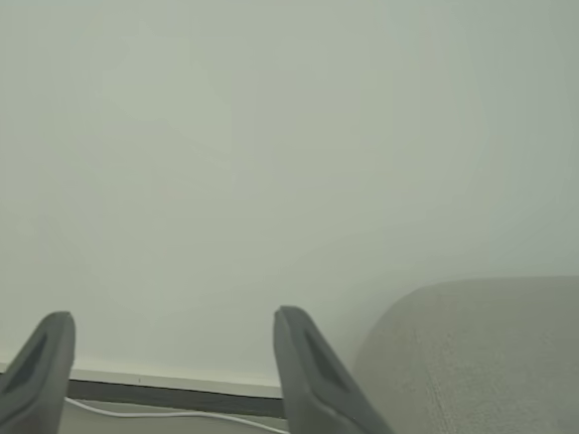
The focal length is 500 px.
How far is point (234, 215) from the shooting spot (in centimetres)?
64.8

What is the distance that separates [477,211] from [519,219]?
0.047 m

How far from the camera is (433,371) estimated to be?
0.403 m

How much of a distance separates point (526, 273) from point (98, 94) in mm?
563

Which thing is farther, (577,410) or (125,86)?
(125,86)

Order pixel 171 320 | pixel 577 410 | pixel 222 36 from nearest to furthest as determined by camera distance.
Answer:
pixel 577 410, pixel 222 36, pixel 171 320

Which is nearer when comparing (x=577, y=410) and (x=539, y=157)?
(x=577, y=410)

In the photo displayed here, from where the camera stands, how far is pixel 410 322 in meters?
0.476

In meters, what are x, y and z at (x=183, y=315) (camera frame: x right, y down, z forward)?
(-0.155, 0.145, 0.716)

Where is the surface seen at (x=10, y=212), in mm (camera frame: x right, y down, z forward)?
(-392, -11, 642)

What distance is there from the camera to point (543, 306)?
0.457 meters

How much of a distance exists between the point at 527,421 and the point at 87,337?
24.24 inches

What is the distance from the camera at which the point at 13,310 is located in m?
0.715

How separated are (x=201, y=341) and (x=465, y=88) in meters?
0.467

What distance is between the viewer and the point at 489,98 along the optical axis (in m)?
0.591

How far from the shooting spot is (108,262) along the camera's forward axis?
2.221ft

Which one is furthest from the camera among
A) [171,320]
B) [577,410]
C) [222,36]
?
[171,320]

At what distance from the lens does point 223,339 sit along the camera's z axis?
28.85 inches

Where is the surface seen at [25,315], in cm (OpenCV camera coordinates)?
(-42.0, 15.5, 71.8)

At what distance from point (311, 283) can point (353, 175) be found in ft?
0.516

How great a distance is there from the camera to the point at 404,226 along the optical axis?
0.654 m

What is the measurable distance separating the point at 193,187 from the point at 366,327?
0.310 m

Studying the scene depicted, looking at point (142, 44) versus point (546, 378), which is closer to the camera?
point (546, 378)
